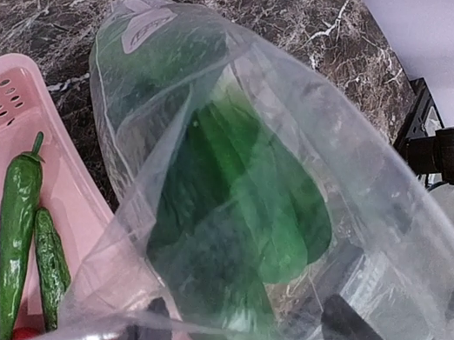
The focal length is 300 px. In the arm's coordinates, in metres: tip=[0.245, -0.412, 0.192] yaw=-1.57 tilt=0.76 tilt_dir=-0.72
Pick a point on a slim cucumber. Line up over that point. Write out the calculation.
Slim cucumber: at (50, 253)
Spot straight below the gripper: (139, 240)
Error right in the image ≈ -0.075 m
Error up in the image ≈ -0.004 m
Image right, in the arm's axes = (cos(yaw), sin(yaw)) = (cos(-1.57), sin(-1.57)) = (0.001, -1.000)
Image up, in the arm's axes = (-sin(yaw), cos(yaw)) = (1.000, 0.001)
Move = error right × image right + error up × image up = -0.075 × (0.001, -1.000) + (-0.004) × (1.000, 0.001) = (-0.004, 0.075) m
New position = tip + move = (0.245, -0.412) + (-0.004, 0.075) = (0.241, -0.337) m
Length of the move = √((-0.004)² + 0.075²) = 0.075 m
Lined up to begin with (within 0.02 m)? 0.075 ≥ 0.02, so no
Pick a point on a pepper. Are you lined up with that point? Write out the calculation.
Pepper: at (24, 172)
Spot straight below the gripper: (139, 240)
Error right in the image ≈ -0.092 m
Error up in the image ≈ 0.053 m
Image right, in the arm's axes = (cos(yaw), sin(yaw)) = (cos(-1.57), sin(-1.57)) = (0.001, -1.000)
Image up, in the arm's axes = (-sin(yaw), cos(yaw)) = (1.000, 0.001)
Move = error right × image right + error up × image up = -0.092 × (0.001, -1.000) + 0.053 × (1.000, 0.001) = (0.053, 0.092) m
New position = tip + move = (0.245, -0.412) + (0.053, 0.092) = (0.298, -0.320) m
Length of the move = √(0.053² + 0.092²) = 0.106 m
Lined up (within 0.02 m)? 0.106 ≥ 0.02, so no
